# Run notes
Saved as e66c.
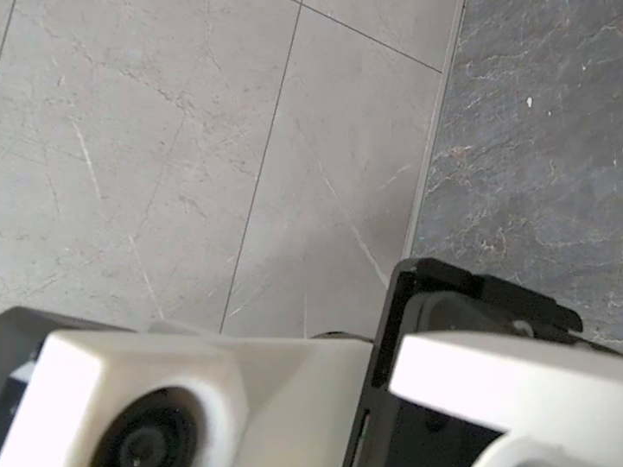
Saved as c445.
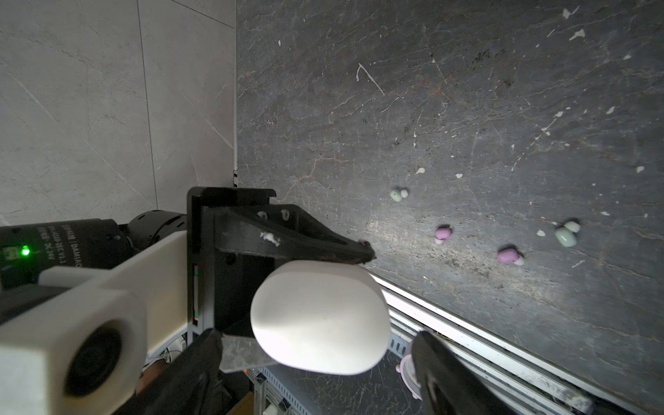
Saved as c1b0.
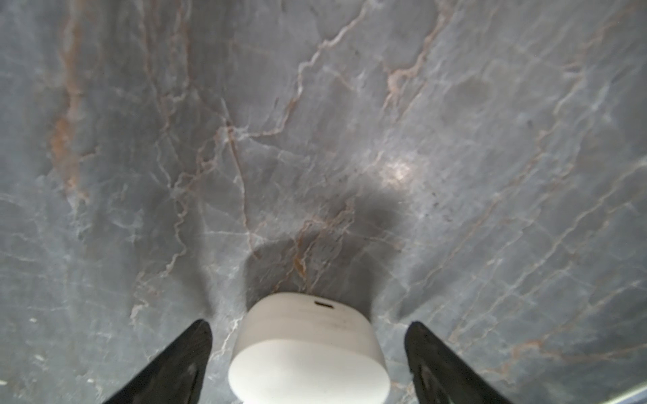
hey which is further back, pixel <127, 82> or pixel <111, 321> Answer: Pixel <111, 321>.
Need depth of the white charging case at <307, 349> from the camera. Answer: 7.4 cm.
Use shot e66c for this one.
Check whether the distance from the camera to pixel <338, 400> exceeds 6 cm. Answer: Yes.
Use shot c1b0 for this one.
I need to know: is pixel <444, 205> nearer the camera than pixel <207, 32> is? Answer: No.
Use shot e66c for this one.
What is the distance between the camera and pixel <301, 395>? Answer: 14.7 cm.
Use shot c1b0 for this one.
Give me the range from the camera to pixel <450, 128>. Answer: 7.3 cm.
